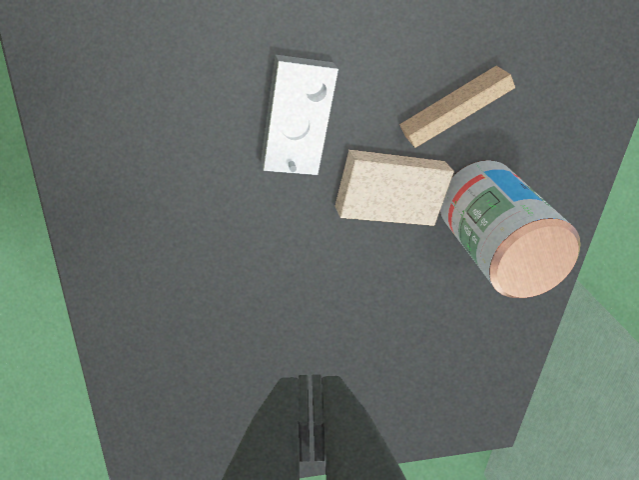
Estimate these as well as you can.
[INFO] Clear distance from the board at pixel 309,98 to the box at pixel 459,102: 0.07 m
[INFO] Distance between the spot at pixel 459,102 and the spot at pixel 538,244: 0.12 m
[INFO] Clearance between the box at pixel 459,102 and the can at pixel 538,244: 0.06 m
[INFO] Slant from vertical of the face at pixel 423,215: 90°
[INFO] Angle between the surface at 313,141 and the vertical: 90°
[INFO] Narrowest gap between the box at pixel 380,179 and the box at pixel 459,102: 0.02 m
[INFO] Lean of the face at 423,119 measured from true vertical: 0°
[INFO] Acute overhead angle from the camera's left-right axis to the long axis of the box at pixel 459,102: 29°
